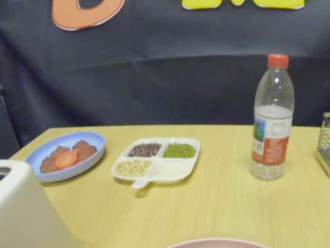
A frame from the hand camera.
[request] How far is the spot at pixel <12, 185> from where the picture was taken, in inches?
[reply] 7.1 inches
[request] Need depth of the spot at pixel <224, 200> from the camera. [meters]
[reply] 0.358 meters
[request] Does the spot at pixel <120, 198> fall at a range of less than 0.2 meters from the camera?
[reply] no
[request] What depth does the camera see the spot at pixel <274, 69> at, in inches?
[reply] 13.1 inches
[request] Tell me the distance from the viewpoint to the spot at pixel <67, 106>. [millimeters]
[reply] 840 millimeters
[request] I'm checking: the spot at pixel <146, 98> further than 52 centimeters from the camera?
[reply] yes
